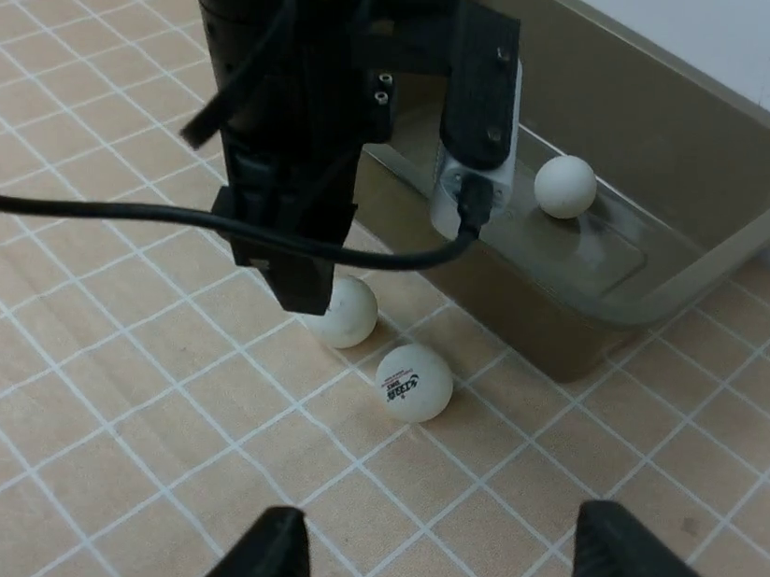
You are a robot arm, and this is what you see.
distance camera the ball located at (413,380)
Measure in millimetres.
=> 421mm from the camera.
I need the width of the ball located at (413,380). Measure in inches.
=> Looks like 1.5in.
